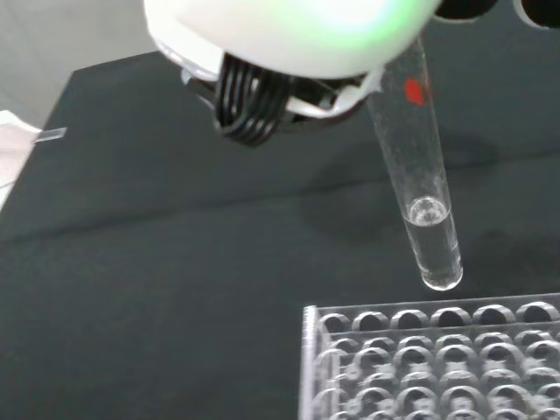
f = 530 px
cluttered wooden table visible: no
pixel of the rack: x=437, y=367
